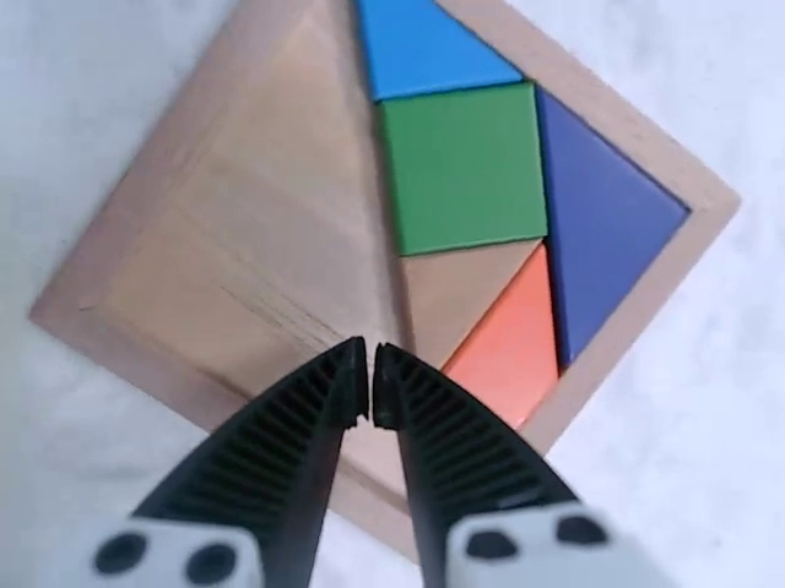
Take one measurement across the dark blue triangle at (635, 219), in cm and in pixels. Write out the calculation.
True span ≈ 3.4 cm
Opposite edges: (548, 226), (688, 216)
Span in the image = √((688 − 548)² + (226 − 216)²) = 140 px
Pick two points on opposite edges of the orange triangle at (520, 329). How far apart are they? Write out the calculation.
True span ≈ 2.0 cm
Opposite edges: (491, 307), (555, 356)
Span in the image = √((555 − 491)² + (356 − 307)²) = 81 px
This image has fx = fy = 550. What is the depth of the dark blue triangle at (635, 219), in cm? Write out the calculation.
Distance from the camera = focal length × true span / span in the image = 550 × 3.4 / 140 = 13.4 cm
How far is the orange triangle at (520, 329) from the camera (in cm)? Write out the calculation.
Distance from the camera = focal length × true span / span in the image = 550 × 2.0 / 81 = 13.6 cm
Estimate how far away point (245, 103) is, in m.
0.13
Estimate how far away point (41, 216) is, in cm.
13.1
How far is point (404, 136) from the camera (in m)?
0.13
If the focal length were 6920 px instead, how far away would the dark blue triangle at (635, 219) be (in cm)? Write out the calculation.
Distance from the camera = focal length × true span / span in the image = 6920 × 3.4 / 140 = 168.1 cm
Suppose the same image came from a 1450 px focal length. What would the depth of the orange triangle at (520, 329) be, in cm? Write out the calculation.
Distance from the camera = focal length × true span / span in the image = 1450 × 2.0 / 81 = 35.8 cm
